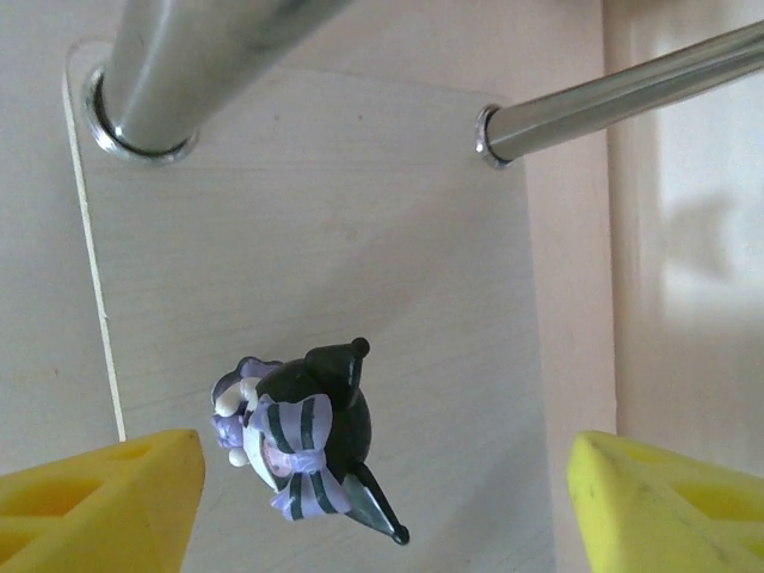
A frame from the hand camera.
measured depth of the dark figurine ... 108mm
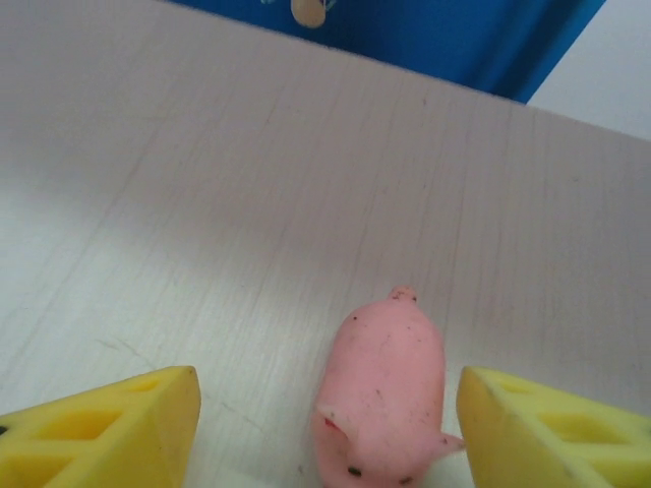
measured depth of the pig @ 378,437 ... 82mm
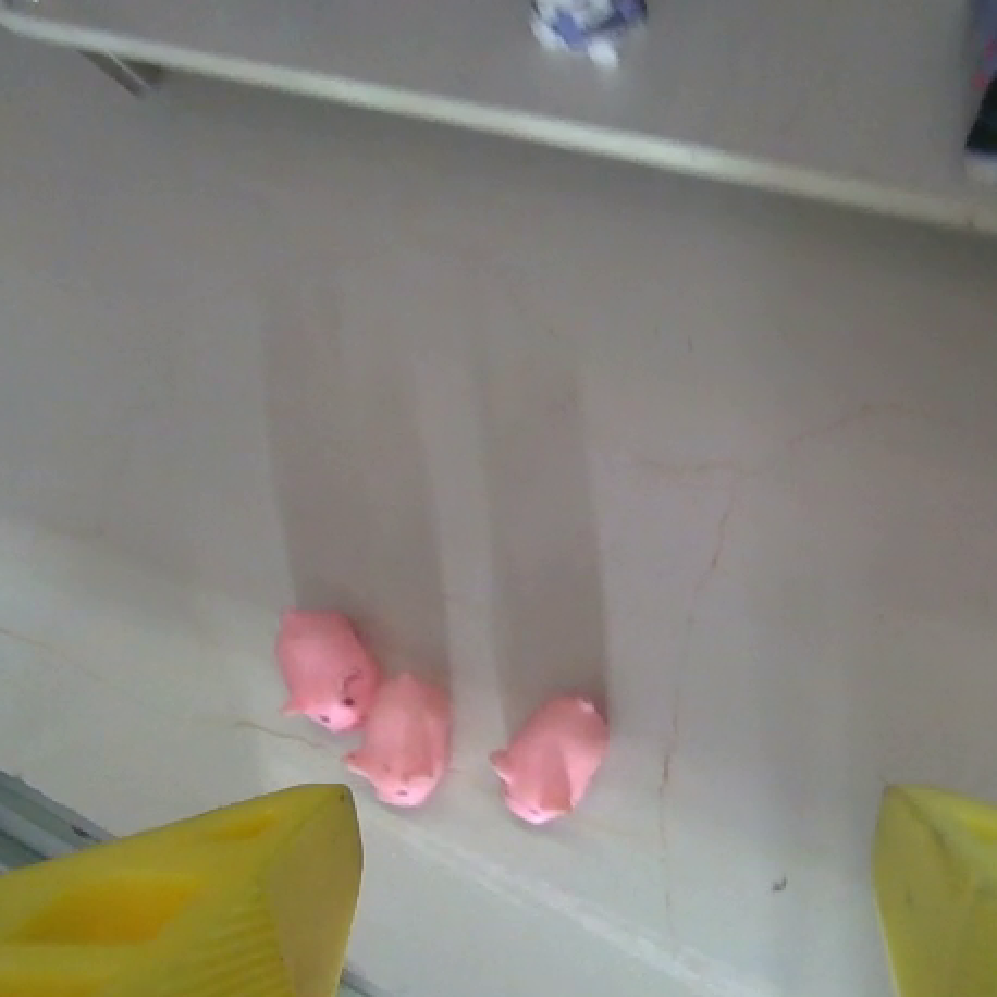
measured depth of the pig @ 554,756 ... 285mm
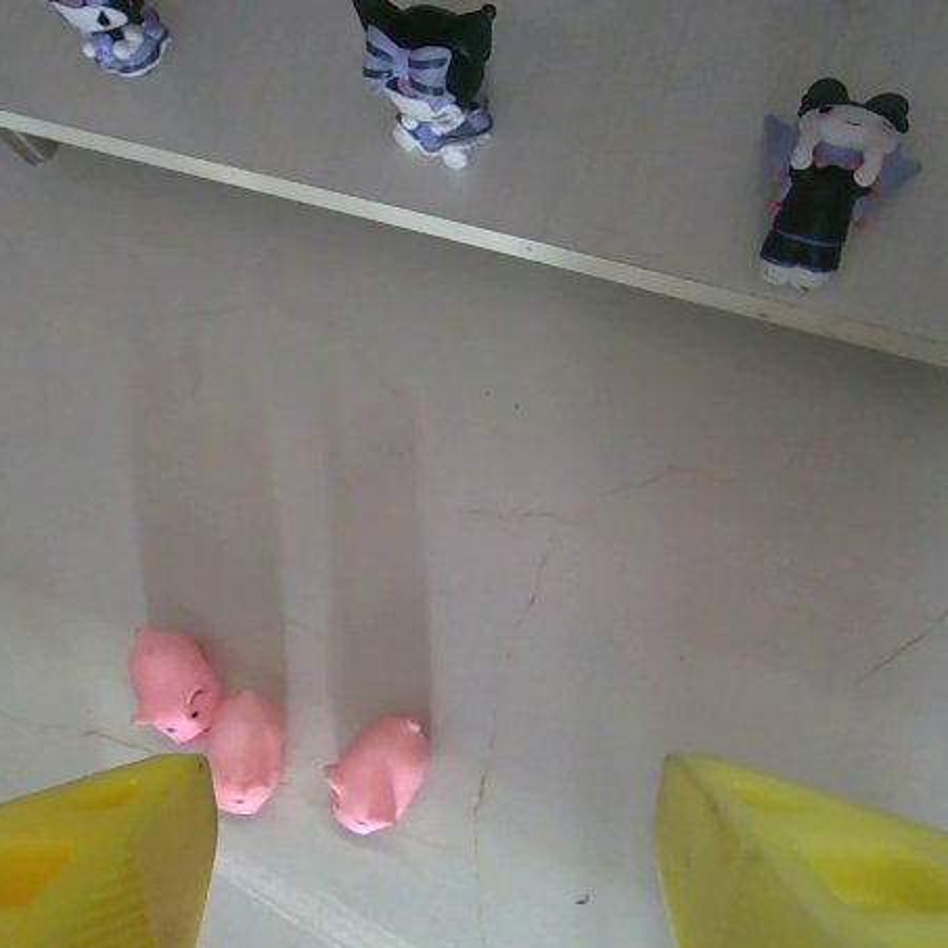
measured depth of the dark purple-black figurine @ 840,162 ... 235mm
